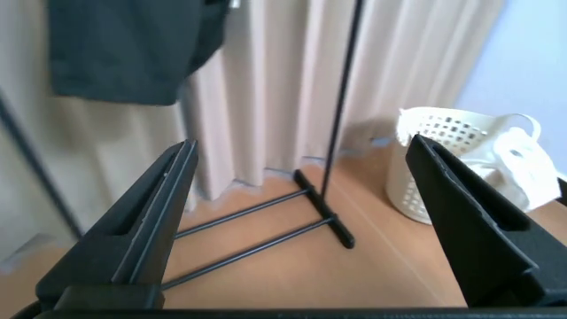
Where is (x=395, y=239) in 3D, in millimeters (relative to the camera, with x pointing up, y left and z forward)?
(-293, -414, 1042)

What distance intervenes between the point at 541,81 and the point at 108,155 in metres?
1.636

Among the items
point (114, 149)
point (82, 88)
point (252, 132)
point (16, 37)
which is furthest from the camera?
point (252, 132)

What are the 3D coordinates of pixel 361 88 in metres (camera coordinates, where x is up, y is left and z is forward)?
(0.289, -0.330, 1.193)

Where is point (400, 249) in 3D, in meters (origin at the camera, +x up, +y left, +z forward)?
(-0.320, -0.422, 1.013)

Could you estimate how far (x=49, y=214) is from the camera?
88.9 cm

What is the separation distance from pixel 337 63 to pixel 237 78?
0.383m

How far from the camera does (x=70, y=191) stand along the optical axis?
850mm

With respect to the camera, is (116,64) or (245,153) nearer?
(116,64)

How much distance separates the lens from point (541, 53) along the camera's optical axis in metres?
1.167

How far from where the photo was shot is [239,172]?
1145 millimetres

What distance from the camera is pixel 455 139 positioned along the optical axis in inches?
46.78

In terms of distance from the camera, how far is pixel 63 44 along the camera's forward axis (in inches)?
11.62

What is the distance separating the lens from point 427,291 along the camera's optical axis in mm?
898

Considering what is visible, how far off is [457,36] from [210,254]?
133.7 centimetres

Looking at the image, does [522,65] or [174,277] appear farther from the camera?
[522,65]

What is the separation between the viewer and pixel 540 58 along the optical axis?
117.3cm

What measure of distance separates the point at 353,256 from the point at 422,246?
0.856 feet

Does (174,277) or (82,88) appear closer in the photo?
(82,88)

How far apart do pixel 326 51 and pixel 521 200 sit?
0.757 metres

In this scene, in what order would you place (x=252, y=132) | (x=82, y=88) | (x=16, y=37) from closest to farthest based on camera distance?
(x=82, y=88) < (x=16, y=37) < (x=252, y=132)

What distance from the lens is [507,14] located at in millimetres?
1235

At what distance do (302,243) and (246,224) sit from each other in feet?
0.700
